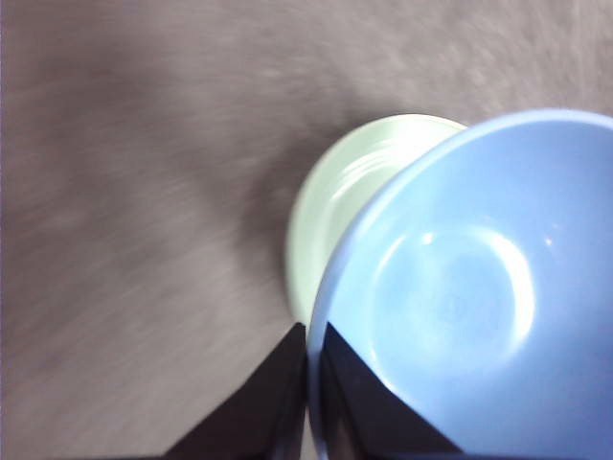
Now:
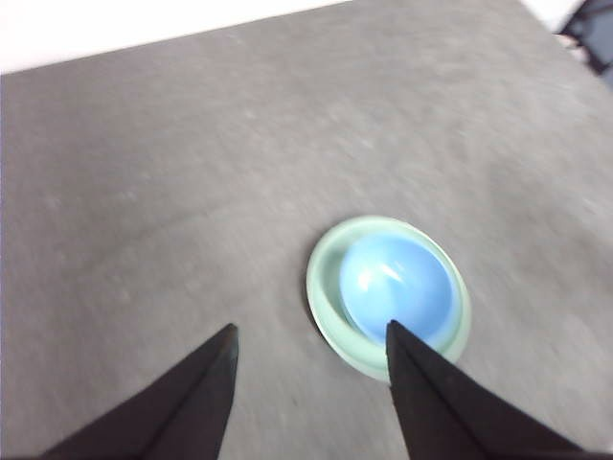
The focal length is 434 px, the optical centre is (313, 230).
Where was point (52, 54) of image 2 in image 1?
out of view
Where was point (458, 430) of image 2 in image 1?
on the gripper
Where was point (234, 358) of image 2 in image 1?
on the gripper
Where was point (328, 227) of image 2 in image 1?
[334, 121]
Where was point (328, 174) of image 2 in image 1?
[344, 17]
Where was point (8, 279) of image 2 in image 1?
out of view
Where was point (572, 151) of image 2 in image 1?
out of view
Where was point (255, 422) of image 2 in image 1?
out of view
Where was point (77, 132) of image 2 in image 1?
out of view
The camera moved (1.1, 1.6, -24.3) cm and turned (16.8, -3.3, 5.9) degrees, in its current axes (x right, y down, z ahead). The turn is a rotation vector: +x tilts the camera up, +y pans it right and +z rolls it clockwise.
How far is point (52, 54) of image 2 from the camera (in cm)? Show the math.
In image 1: out of view, so can't triangulate
Depth ≈ 55.0 cm
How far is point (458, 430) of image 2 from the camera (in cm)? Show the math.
In image 1: it moves with the camera, so can't triangulate
Depth ≈ 7.5 cm
